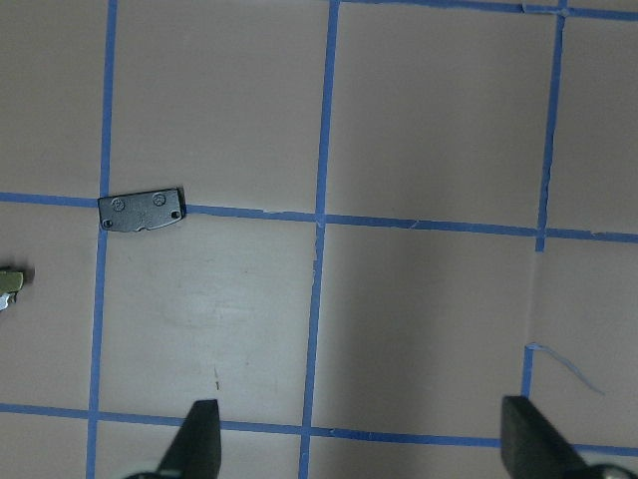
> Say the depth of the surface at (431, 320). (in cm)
about 51.3 centimeters
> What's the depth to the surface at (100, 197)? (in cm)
about 51.0 centimeters
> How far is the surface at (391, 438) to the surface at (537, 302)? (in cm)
about 22.2 centimeters
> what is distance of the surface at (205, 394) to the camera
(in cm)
about 52.0 centimeters
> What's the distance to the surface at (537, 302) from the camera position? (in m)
about 0.511 meters
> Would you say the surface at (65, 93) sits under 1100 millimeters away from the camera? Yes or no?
yes
